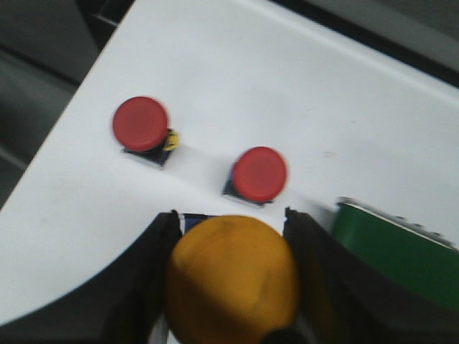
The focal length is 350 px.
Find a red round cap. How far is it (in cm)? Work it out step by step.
Pixel: (140, 121)
Endpoints: (112, 123), (168, 123)
Span in the image = 168 - 112 = 56 px
Physical span: about 3.6 cm
Distance from the camera = focal length * physical span / span in the image = 350 * 3.6 / 56 = 22.5 cm
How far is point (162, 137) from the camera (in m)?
0.240
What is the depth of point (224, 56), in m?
0.337
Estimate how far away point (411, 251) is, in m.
0.242
